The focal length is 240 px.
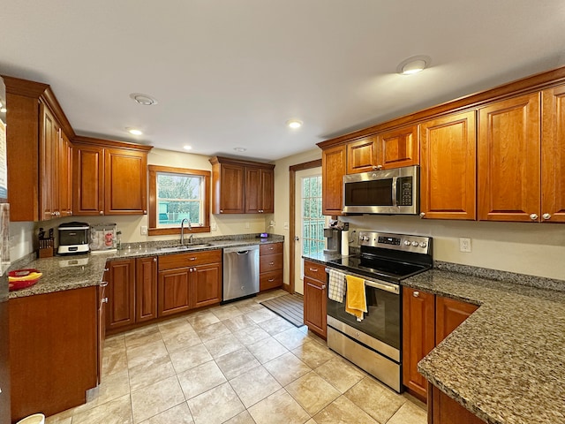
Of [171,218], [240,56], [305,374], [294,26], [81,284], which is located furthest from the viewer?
[171,218]

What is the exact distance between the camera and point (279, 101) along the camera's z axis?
206cm

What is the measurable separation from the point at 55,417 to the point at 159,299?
1.42m

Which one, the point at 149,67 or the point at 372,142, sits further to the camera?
the point at 372,142

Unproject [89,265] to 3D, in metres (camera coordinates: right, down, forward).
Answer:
(-1.87, 0.52, 2.31)

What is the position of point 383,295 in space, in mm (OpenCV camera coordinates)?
(848, 700, 2002)

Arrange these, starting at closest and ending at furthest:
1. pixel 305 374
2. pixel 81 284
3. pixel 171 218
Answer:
pixel 81 284 < pixel 305 374 < pixel 171 218

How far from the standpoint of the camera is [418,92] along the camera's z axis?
190cm

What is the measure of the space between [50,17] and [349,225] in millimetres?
2958

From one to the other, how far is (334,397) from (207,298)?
2.19 m

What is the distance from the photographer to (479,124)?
5.83ft

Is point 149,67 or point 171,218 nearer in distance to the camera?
point 149,67

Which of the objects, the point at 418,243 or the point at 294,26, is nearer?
the point at 294,26

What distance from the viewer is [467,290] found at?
5.56 ft

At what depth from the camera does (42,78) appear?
171cm

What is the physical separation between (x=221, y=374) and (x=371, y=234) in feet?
6.77

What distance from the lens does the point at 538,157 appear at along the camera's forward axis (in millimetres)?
1541

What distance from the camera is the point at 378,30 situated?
1.25 metres

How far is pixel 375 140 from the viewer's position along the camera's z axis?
2.43 m

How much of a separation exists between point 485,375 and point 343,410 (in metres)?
1.33

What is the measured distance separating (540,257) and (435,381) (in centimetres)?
167

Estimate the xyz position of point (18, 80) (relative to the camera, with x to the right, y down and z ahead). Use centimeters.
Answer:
(-182, -90, 165)

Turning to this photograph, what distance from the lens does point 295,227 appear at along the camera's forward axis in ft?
13.6
